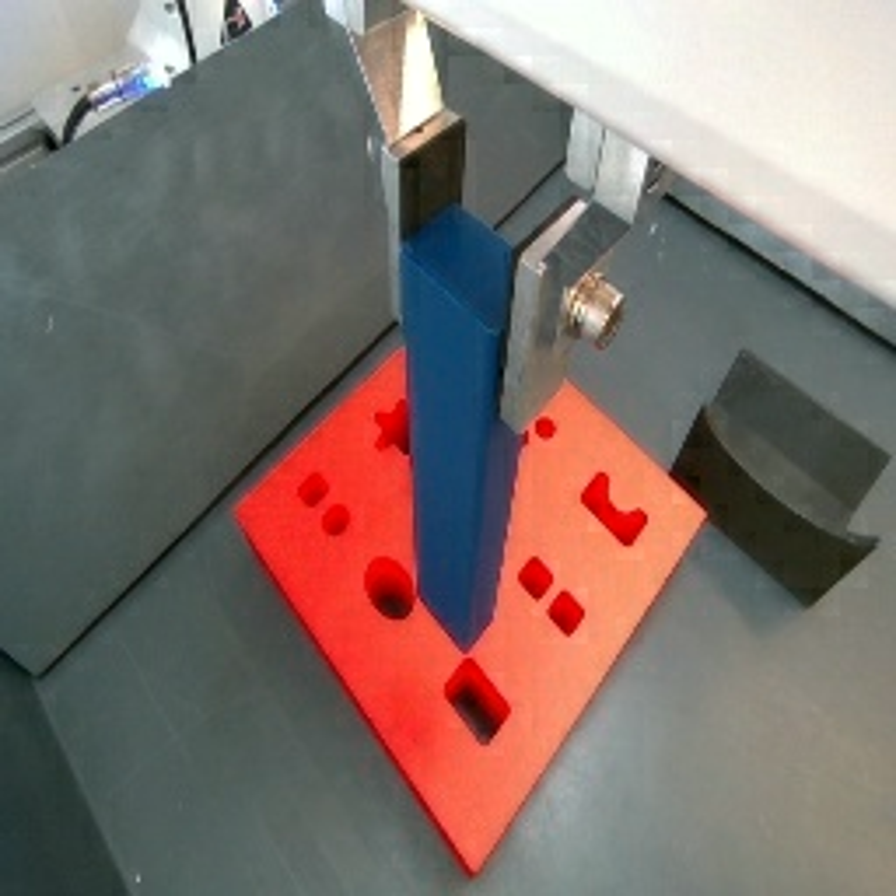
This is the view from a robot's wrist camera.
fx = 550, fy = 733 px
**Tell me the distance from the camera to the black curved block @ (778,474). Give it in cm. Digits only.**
43.1

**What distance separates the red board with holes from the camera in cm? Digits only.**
36.4

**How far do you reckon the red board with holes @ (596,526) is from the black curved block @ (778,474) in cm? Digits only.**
18.0

